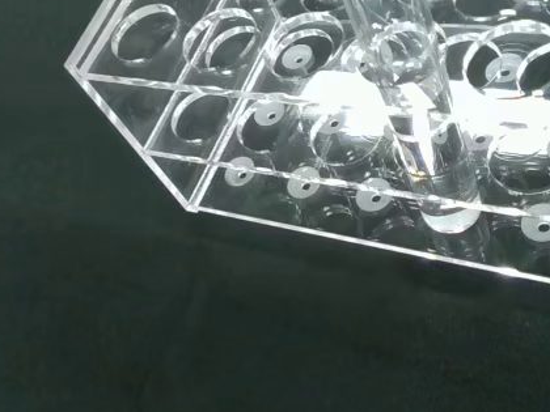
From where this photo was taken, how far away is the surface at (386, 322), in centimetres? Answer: 22.1 cm or so.
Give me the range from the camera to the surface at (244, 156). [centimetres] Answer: The camera is 26.3 cm from the surface at (244, 156).
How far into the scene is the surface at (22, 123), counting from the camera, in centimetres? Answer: It's roughly 31.9 cm from the lens.
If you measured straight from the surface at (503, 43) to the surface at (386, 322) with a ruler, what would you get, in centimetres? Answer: It comes to 9.4 cm.
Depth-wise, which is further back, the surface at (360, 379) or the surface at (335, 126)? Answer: The surface at (335, 126), by depth.
